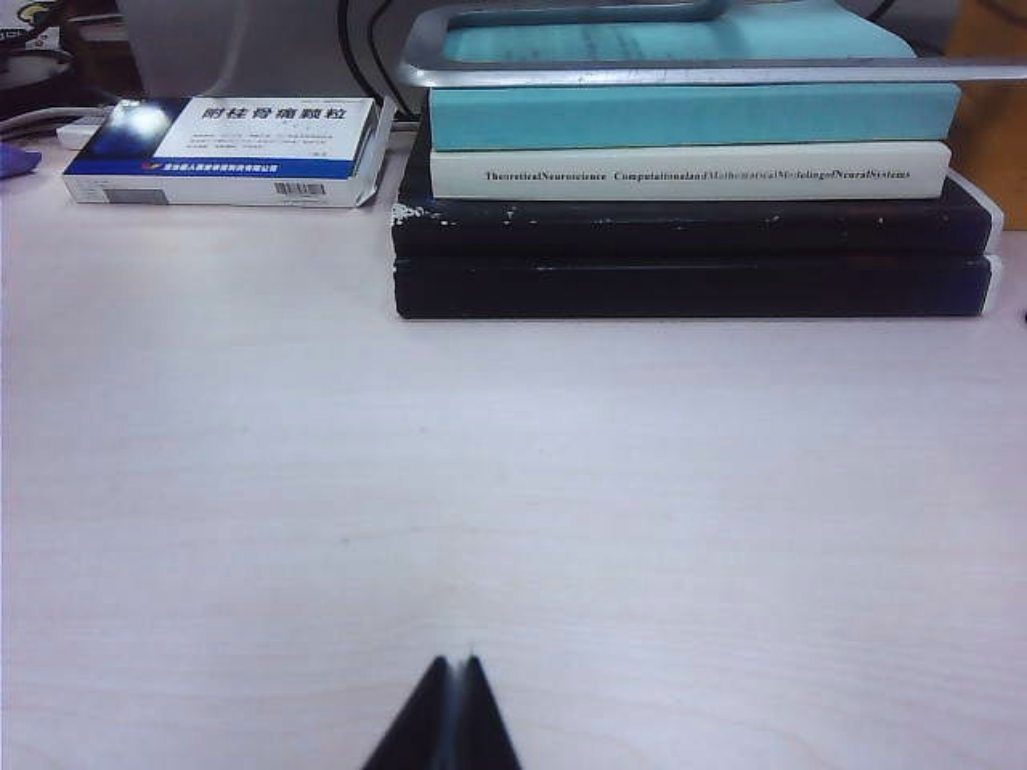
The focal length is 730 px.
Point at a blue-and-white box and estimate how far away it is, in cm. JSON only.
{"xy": [225, 149], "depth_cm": 47.7}
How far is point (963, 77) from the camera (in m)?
0.336
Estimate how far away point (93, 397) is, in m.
0.322
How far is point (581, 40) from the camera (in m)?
0.405
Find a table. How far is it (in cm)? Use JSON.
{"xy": [530, 482], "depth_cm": 28.0}
